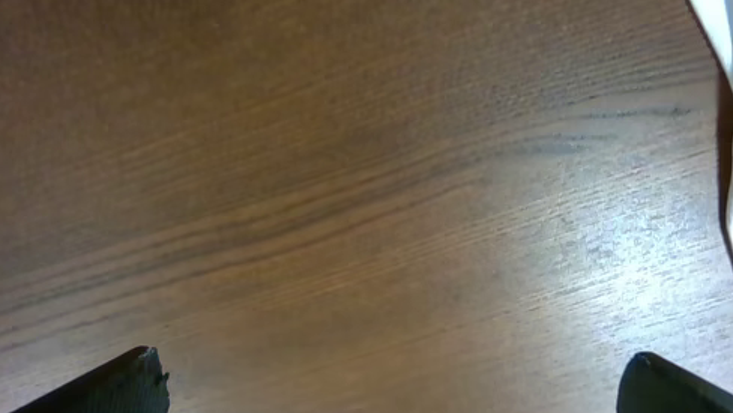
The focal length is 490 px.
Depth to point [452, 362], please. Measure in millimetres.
263 millimetres.
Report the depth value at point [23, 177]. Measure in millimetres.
Looks like 227 millimetres.
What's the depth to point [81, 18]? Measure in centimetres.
Maybe 20 centimetres.
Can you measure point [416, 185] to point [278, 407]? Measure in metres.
I get 0.15 metres.
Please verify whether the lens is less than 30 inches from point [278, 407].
yes
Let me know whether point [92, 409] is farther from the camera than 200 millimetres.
no
